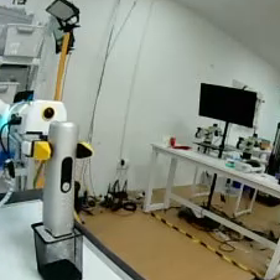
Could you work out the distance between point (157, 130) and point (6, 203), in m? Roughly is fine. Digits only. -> 2.8
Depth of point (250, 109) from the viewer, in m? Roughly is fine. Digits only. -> 2.3
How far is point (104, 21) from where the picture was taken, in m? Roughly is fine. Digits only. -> 2.7
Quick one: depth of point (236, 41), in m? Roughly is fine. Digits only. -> 4.1
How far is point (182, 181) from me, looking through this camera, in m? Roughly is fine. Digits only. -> 4.0
